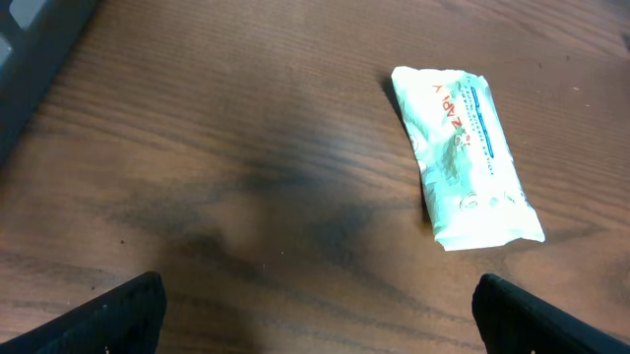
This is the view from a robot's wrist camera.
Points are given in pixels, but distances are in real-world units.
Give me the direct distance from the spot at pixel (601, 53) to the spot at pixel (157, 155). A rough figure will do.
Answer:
About 16 in
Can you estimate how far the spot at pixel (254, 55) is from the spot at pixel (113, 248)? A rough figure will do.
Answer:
About 6 in
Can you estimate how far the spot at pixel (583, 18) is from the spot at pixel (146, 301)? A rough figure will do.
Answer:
About 17 in
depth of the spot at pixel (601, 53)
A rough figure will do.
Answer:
About 12 in
